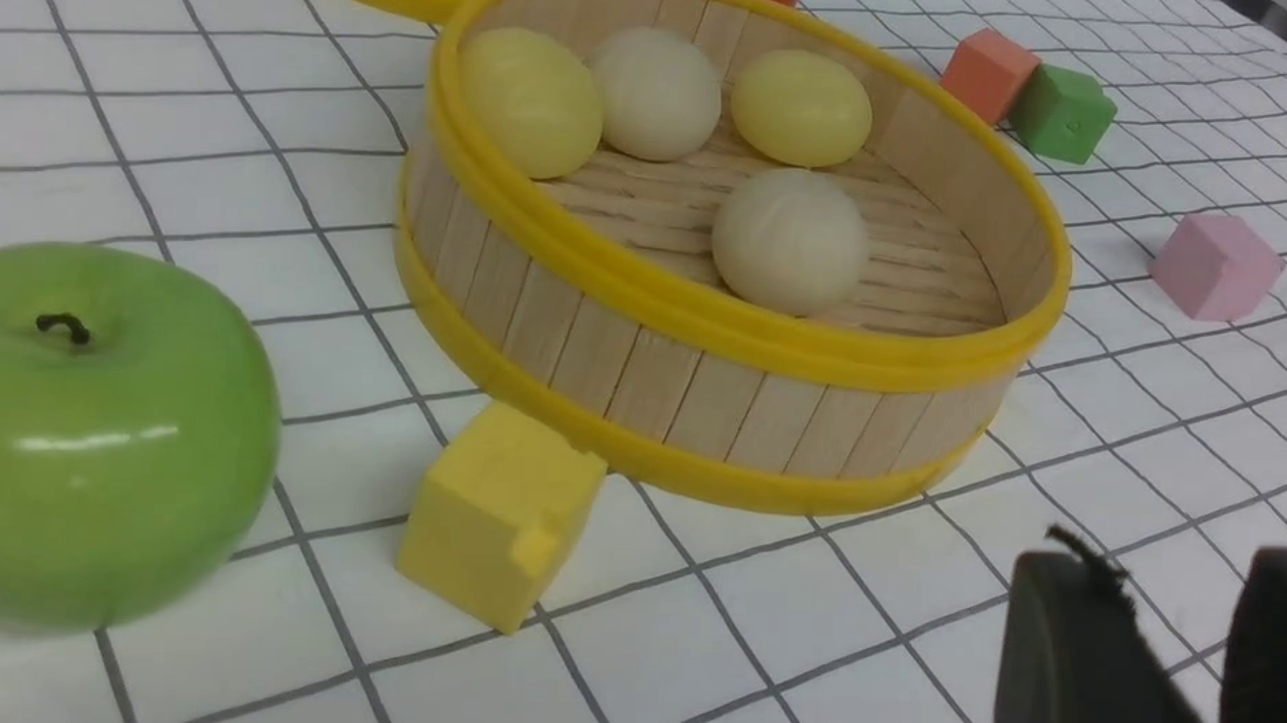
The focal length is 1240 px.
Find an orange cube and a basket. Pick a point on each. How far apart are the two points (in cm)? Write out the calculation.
Orange cube: pixel (993, 66), depth ≈ 61.7 cm
Basket: pixel (768, 411), depth ≈ 33.4 cm
Gap across the image ≈ 20.2 cm
Depth gap = 61.7 - 33.4 = 28.3 cm
Distance = √(gap across the image² + depth gap²) = √(20.2² + 28.3²) = 34.8 cm
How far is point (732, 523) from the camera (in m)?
0.353
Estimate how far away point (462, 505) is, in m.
0.283
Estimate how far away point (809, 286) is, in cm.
38.7
